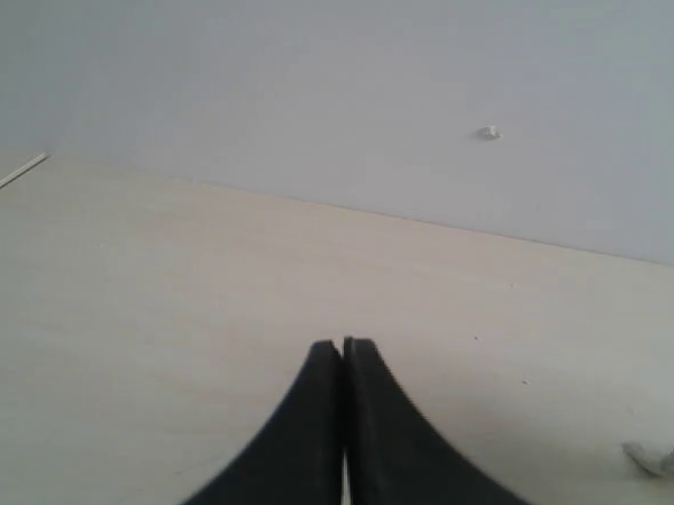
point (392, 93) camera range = 610mm
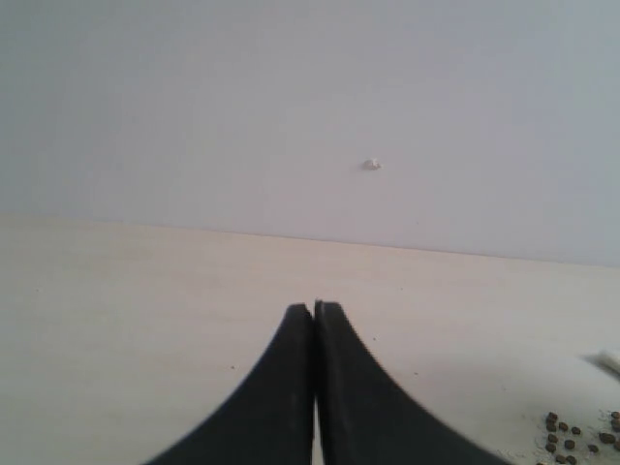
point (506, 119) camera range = 633mm
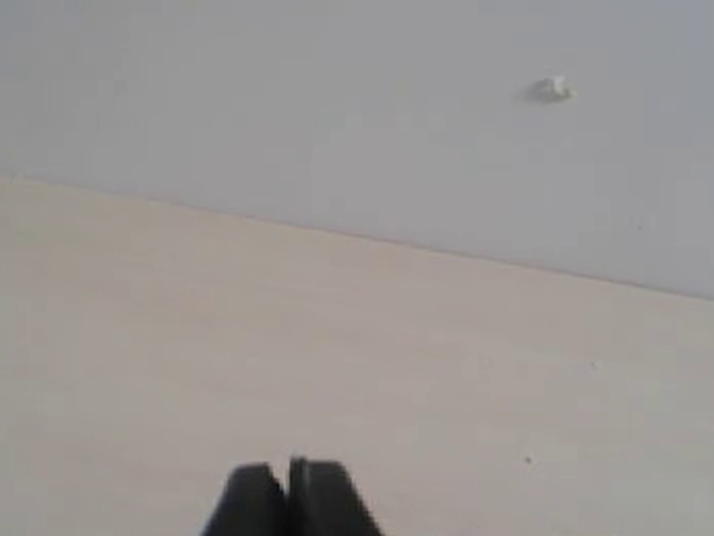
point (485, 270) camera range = 696mm
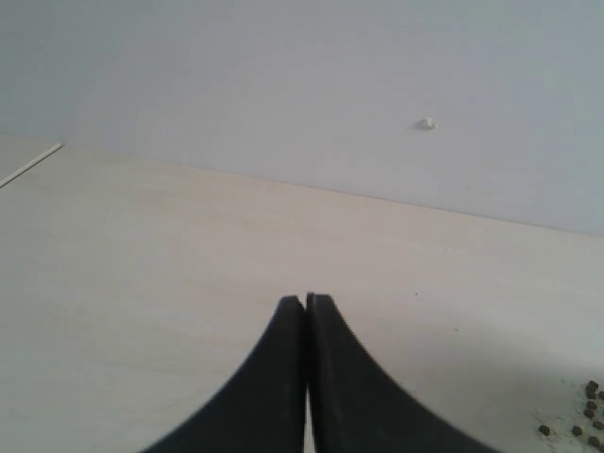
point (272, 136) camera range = 657mm
